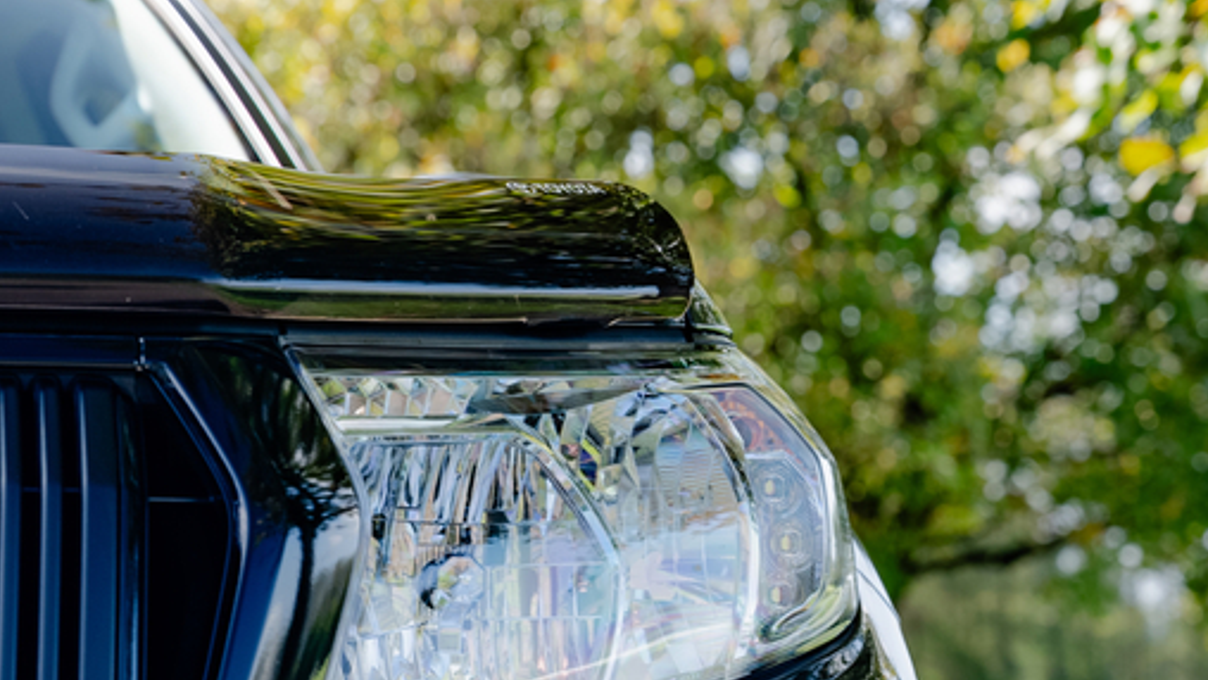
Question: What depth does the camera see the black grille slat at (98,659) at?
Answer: I'd say 144 cm.

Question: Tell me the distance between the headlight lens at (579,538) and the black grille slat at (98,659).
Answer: Roughly 32 cm.

